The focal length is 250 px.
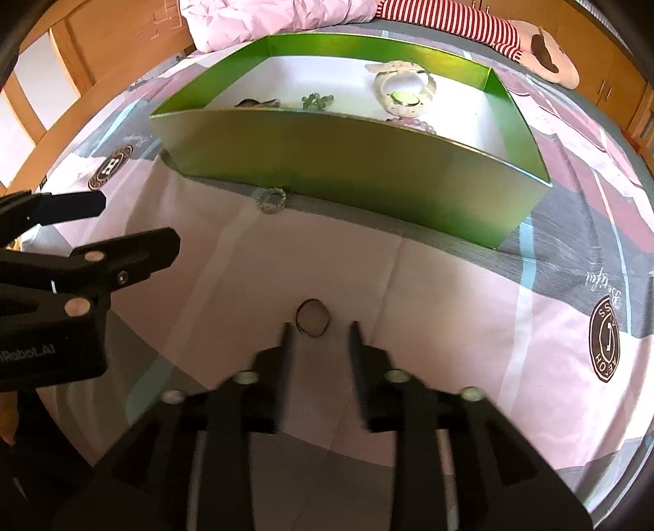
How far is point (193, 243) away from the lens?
166mm

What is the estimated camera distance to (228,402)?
2.51 inches

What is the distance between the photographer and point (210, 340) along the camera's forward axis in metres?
0.14

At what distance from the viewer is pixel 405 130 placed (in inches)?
4.00

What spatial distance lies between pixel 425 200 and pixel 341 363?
10.6 cm

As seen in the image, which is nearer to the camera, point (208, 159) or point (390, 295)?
point (390, 295)

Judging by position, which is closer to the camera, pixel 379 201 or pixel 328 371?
pixel 328 371

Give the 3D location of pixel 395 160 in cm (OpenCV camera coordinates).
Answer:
(3.8, -5.6, 12.1)

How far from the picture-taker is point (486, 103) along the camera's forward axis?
7.32 inches

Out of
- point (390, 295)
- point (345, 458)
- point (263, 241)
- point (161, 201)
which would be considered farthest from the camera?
point (161, 201)

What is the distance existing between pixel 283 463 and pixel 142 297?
0.482 feet

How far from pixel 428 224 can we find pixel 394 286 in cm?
5.1

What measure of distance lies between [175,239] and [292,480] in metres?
0.14

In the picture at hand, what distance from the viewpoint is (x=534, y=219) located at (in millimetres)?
159

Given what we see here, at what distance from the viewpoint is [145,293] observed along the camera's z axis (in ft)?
0.50

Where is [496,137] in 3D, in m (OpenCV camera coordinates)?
(0.156, -0.115, 0.163)

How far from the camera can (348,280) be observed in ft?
0.49

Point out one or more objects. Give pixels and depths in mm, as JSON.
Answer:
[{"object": "bedsheet", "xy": [429, 310], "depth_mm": 138}]
